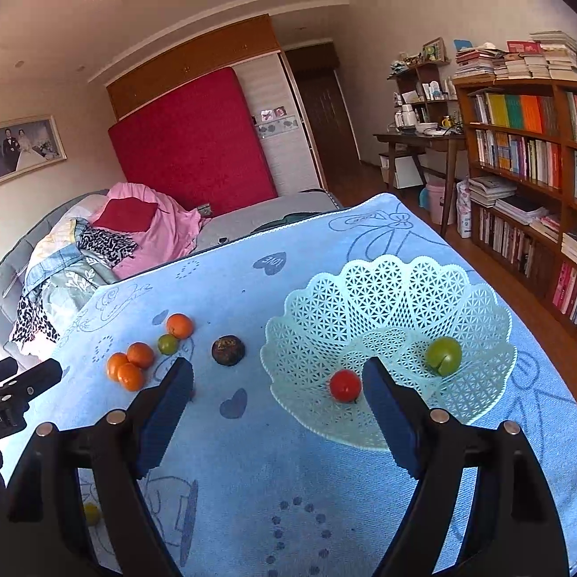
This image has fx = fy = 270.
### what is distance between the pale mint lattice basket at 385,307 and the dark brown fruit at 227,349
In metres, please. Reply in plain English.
distance from the pale mint lattice basket at 385,307 to the dark brown fruit at 227,349 is roughly 0.185 m

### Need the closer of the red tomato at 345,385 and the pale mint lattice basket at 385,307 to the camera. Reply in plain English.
Between the pale mint lattice basket at 385,307 and the red tomato at 345,385, the nearer to the camera turns out to be the red tomato.

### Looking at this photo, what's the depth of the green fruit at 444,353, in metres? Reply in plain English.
The camera is separated from the green fruit at 444,353 by 0.194 m.

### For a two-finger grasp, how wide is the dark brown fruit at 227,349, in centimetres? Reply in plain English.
The dark brown fruit at 227,349 is approximately 3.8 cm in width.

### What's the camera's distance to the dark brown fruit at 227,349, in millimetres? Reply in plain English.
Measured from the camera, the dark brown fruit at 227,349 is 308 mm away.

